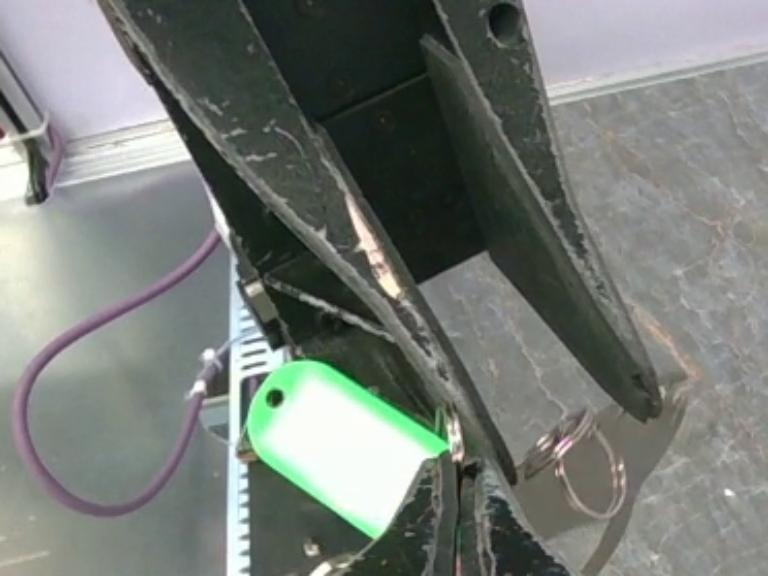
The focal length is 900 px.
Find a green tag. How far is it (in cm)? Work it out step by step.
Pixel: (343, 444)
Opposite edges: (304, 488), (370, 394)
Span in the image = √((370 − 304)² + (488 − 394)²) = 115 px
Physical span ≈ 2.1 cm
Distance = focal length × physical span / span in the image = 900 × 2.1 / 115 = 16.4 cm
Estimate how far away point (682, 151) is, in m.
0.675
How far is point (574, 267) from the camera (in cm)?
16.8
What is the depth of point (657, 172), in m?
0.667
